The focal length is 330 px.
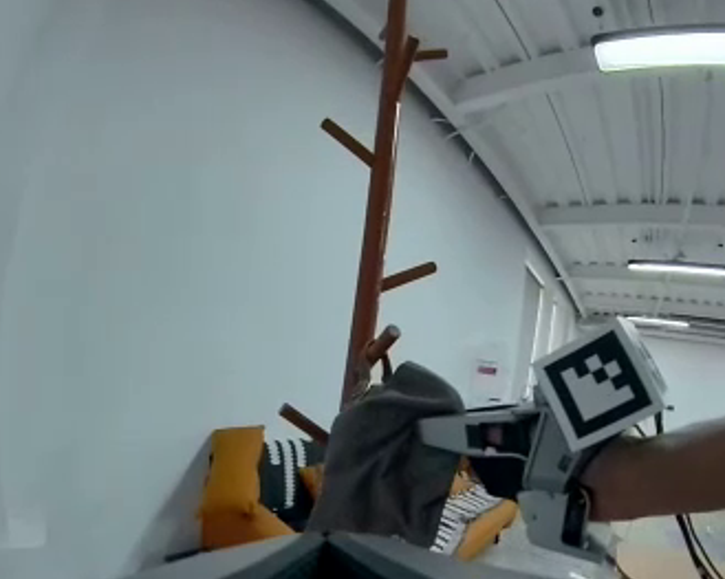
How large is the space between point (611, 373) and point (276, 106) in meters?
1.432

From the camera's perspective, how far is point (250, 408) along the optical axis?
1.107 meters

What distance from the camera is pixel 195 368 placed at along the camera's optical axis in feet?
3.210

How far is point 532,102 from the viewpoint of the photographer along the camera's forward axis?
198.0 centimetres

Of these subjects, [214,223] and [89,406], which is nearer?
[89,406]

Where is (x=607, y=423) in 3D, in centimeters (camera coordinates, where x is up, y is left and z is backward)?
(-7.5, -15.8, -17.8)

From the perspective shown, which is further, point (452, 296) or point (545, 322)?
point (545, 322)

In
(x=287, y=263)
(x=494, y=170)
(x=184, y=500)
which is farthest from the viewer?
(x=494, y=170)

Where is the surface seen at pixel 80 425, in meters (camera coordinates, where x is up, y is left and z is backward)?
(-0.349, 0.807, -0.692)

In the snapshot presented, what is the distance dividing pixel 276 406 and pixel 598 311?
18.339ft

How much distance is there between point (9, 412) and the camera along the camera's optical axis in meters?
0.556

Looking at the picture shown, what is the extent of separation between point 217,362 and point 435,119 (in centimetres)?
195.0

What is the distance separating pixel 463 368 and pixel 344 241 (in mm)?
1346

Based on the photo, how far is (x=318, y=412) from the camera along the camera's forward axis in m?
1.336

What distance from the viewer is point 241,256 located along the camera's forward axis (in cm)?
113.9

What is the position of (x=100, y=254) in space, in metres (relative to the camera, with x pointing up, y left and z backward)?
(0.140, 0.734, -0.800)

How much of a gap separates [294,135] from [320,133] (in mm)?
148

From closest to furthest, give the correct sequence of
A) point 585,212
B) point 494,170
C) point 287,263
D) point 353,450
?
point 353,450
point 287,263
point 494,170
point 585,212

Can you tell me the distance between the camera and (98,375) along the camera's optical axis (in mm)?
756

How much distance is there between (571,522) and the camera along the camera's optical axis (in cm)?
18.9

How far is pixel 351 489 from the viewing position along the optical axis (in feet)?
0.847

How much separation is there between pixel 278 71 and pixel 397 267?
104.9 cm

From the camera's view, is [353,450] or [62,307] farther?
[62,307]
